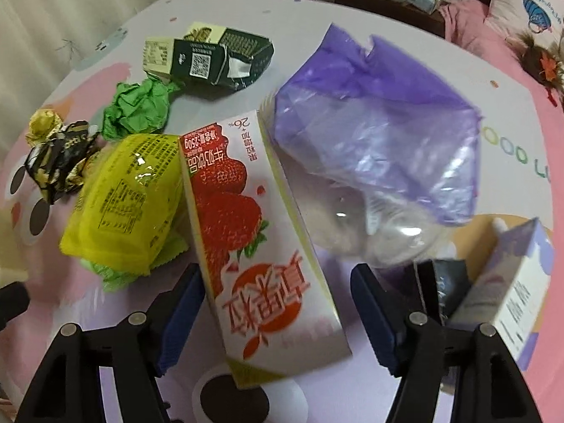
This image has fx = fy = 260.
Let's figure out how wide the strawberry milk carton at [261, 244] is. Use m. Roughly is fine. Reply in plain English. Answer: For the strawberry milk carton at [261, 244], the width is 0.05 m.
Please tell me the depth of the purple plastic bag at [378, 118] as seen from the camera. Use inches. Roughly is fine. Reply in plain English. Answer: From where the picture was taken, the purple plastic bag at [378, 118] is about 4 in away.
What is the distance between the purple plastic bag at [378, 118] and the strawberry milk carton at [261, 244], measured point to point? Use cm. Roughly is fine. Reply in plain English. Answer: From the purple plastic bag at [378, 118] to the strawberry milk carton at [261, 244] it is 8 cm.
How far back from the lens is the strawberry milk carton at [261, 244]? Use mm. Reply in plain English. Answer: Relative to the camera, the strawberry milk carton at [261, 244] sits at a depth of 105 mm.
